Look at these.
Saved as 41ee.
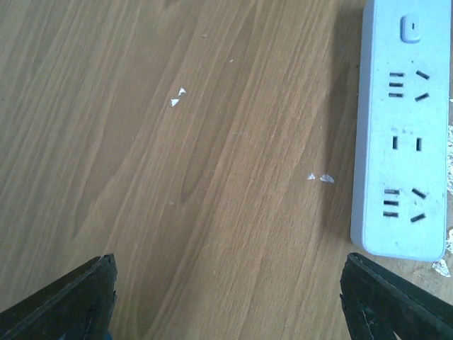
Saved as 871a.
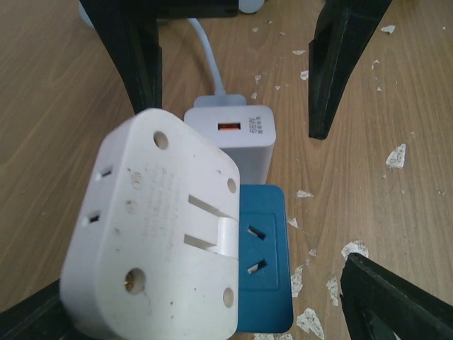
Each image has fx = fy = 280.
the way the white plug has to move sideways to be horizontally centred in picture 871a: right.
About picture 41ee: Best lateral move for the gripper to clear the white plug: left.
